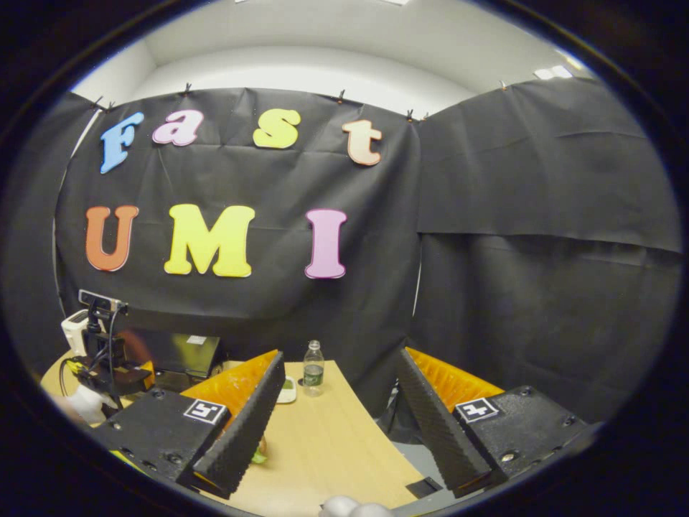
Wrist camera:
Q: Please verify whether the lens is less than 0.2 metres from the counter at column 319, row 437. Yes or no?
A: no
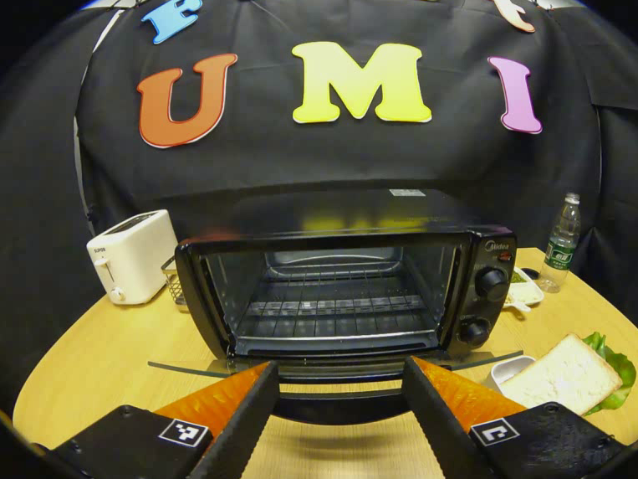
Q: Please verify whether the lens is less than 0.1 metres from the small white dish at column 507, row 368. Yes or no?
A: no
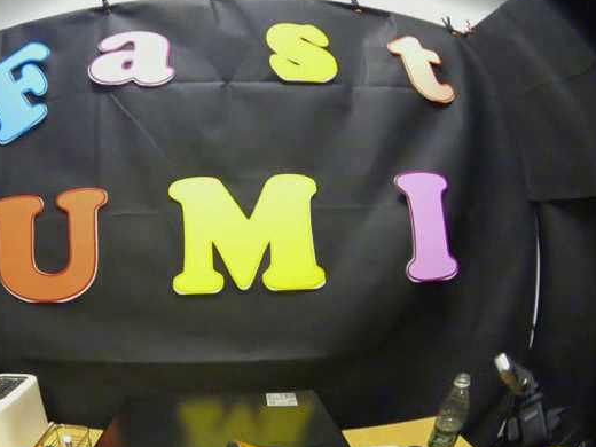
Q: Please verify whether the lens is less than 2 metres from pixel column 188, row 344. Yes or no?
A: yes
